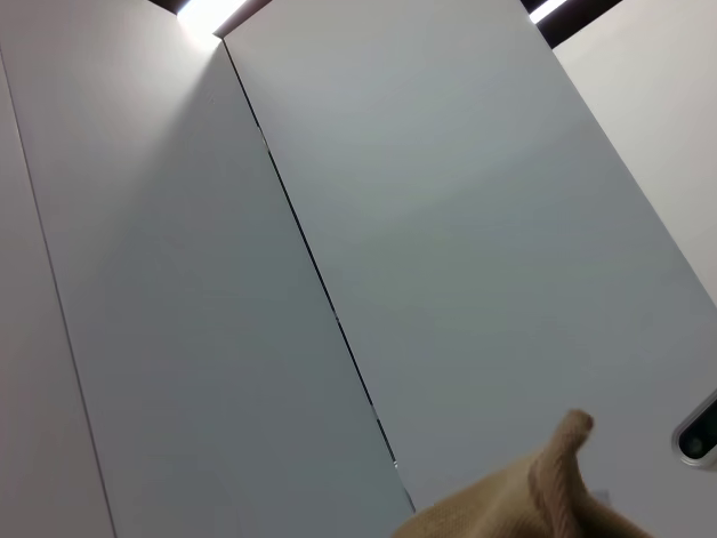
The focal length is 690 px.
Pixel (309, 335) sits 92.1 cm from the camera.
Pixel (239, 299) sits 83.2 cm from the camera.
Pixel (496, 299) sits 88.6 cm from the camera.
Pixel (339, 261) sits 100.8 cm from the camera.
